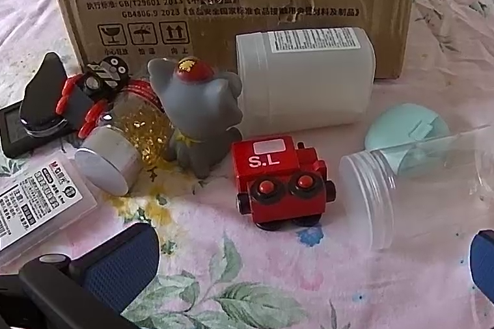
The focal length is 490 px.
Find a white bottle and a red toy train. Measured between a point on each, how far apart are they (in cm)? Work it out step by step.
White bottle: pixel (305, 76), depth ~ 29.1 cm
Red toy train: pixel (284, 182), depth ~ 26.2 cm
Gap in the image plane ~ 6.1 cm
Depth gap = 29.1 - 26.2 = 2.9 cm
Total distance = sqrt(gap in the image plane**2 + depth gap**2) = sqrt(6.1**2 + 2.9**2) = 6.8 cm
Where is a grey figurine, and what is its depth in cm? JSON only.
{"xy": [196, 97], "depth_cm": 25.9}
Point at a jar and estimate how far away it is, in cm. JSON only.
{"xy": [128, 140], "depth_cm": 26.7}
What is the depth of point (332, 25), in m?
0.324
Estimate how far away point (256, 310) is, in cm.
23.3
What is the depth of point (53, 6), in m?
0.443
